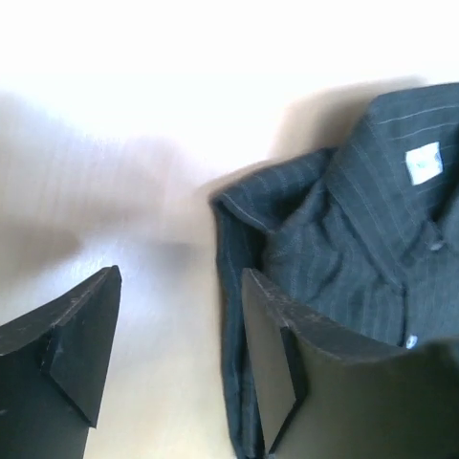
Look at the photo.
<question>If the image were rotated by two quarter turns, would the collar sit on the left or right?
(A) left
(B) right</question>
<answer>(A)</answer>
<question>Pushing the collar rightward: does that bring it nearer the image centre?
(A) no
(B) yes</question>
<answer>(A)</answer>
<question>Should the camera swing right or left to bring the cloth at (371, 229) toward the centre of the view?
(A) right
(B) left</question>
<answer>(A)</answer>
